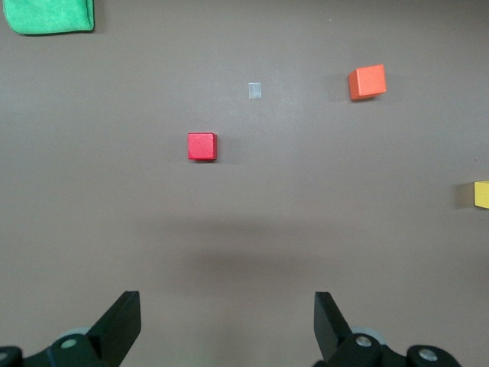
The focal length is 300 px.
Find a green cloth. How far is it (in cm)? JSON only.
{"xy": [29, 17], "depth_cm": 55.8}
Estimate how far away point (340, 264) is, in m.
0.62
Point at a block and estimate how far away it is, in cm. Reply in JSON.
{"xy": [367, 79], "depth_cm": 53.0}
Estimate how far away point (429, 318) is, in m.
0.63
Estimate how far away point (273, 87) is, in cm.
58.1
